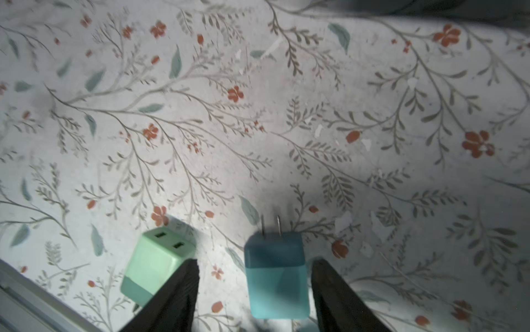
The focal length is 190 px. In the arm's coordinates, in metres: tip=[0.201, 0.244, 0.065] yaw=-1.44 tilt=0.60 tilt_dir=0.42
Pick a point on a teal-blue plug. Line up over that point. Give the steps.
Teal-blue plug: pixel (277, 275)
Going straight down, the gripper lands at: (268, 252)
Offset right in the picture ≈ 0.005 m
Offset up in the picture ≈ -0.013 m
Picture right, in the arm's axes = (cos(yaw), sin(yaw)) = (cos(-1.44), sin(-1.44)) = (0.130, -0.991)
Picture up, in the arm's axes = (-sin(yaw), cos(yaw)) = (0.991, 0.130)
Move = offset right × picture right + offset up × picture up = 0.005 × (0.130, -0.991) + (-0.013) × (0.991, 0.130) = (-0.012, -0.007) m
New position = tip + move = (0.201, 0.244) + (-0.012, -0.007) = (0.189, 0.237) m
Distance to move = √((-0.012)² + (-0.007)²) = 0.014 m
Lined up before the move (within 0.02 m)? 0.014 < 0.02, so yes
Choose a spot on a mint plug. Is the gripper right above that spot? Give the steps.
Mint plug: pixel (156, 262)
Going straight down, the gripper lands at: (268, 252)
Offset right in the picture ≈ -0.086 m
Offset up in the picture ≈ -0.015 m
Picture right, in the arm's axes = (cos(yaw), sin(yaw)) = (cos(-1.44), sin(-1.44)) = (0.130, -0.991)
Picture up, in the arm's axes = (-sin(yaw), cos(yaw)) = (0.991, 0.130)
Move = offset right × picture right + offset up × picture up = -0.086 × (0.130, -0.991) + (-0.015) × (0.991, 0.130) = (-0.026, 0.083) m
New position = tip + move = (0.201, 0.244) + (-0.026, 0.083) = (0.175, 0.327) m
Distance to move = √((-0.026)² + 0.083²) = 0.087 m
Lined up (within 0.02 m)? 0.087 ≥ 0.02, so no
